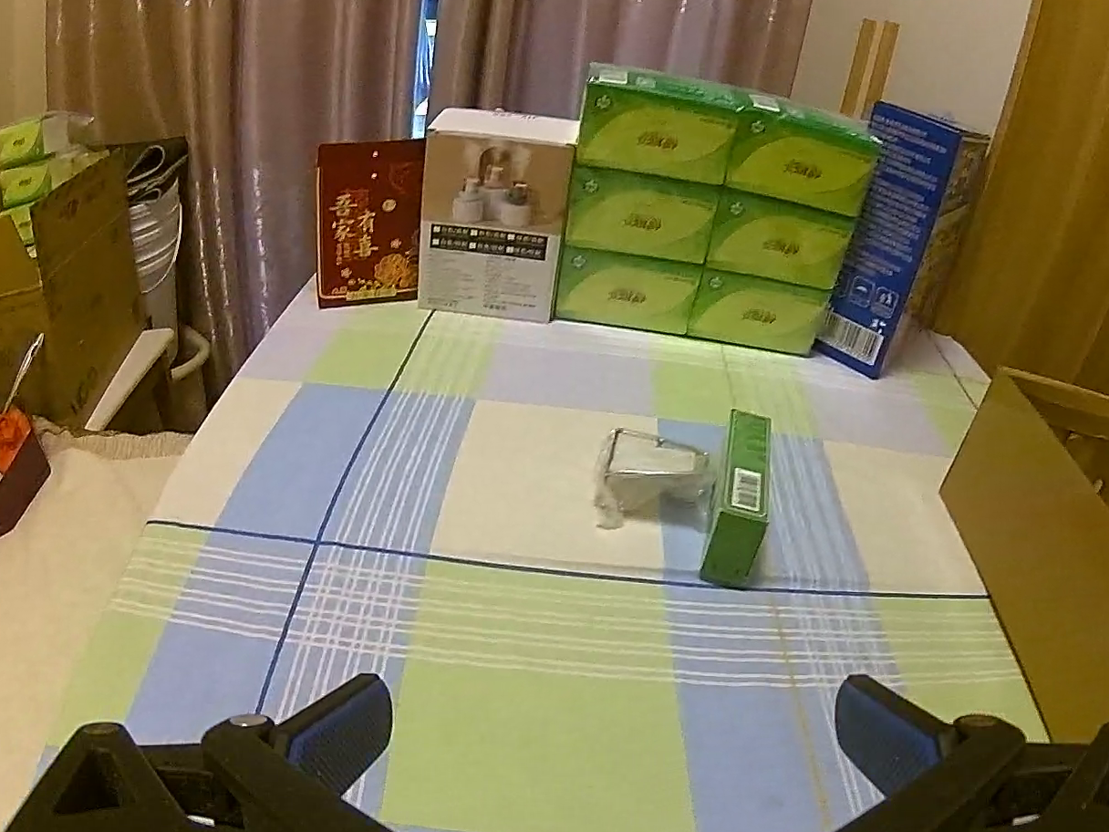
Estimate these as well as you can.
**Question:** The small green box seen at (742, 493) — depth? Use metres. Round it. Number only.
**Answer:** 0.40

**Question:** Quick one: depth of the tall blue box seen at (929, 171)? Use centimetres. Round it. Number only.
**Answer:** 52

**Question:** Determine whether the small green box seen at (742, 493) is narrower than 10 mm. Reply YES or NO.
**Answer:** NO

